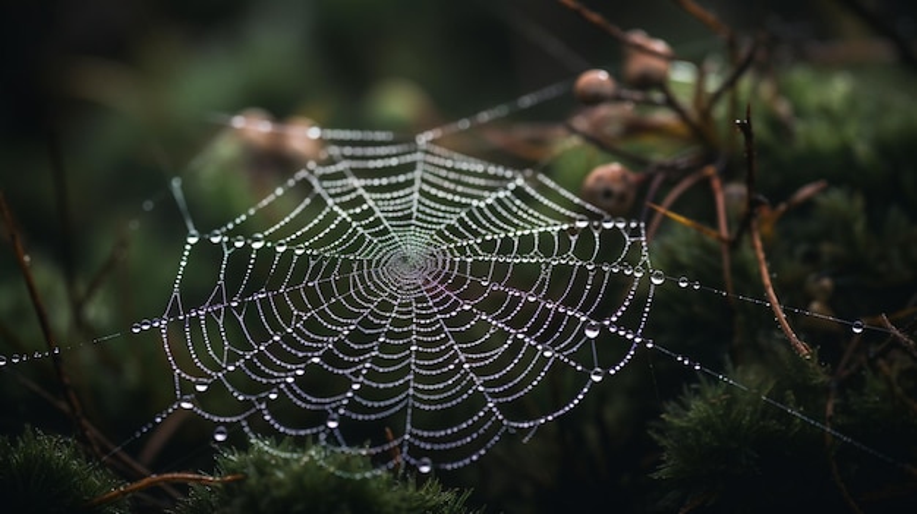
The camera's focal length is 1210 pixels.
Actual length of the spiral web thread near <405, 302>, please.
Options: 0.371 m | 0.144 m | 0.231 m
0.144 m
